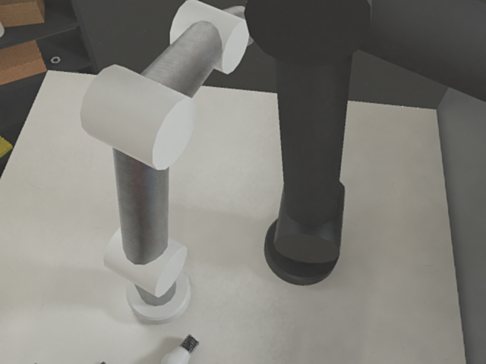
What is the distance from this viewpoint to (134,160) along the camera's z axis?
0.537m

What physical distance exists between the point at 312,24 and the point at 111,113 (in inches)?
8.55

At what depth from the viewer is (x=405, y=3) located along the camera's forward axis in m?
0.420

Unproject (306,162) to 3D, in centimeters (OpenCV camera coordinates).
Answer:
(7.9, -2.4, 61.5)

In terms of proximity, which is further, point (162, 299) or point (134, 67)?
point (134, 67)

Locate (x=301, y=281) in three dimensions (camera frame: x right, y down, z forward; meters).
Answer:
(0.105, 0.178, 0.877)

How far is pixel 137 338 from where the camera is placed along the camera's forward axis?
84.3 cm

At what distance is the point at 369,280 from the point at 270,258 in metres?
0.188

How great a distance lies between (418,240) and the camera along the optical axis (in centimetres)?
95.1

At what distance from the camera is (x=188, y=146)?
1054 mm

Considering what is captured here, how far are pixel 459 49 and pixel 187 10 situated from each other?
41.6 cm

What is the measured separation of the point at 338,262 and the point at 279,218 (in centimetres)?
19.2

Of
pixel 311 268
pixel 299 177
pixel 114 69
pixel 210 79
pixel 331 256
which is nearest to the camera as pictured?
pixel 114 69

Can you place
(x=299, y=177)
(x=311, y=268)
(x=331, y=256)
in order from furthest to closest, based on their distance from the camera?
(x=311, y=268), (x=331, y=256), (x=299, y=177)

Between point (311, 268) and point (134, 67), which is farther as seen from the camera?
point (134, 67)

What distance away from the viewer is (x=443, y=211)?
3.232ft

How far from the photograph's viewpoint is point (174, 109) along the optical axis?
0.492 m

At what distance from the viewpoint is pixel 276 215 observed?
972mm

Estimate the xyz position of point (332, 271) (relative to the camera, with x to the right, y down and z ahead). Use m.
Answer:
(0.165, 0.165, 0.909)

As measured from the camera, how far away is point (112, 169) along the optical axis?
102.0cm

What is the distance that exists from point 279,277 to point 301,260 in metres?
0.086

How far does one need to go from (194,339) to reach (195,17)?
1.674ft

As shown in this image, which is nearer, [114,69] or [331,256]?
[114,69]
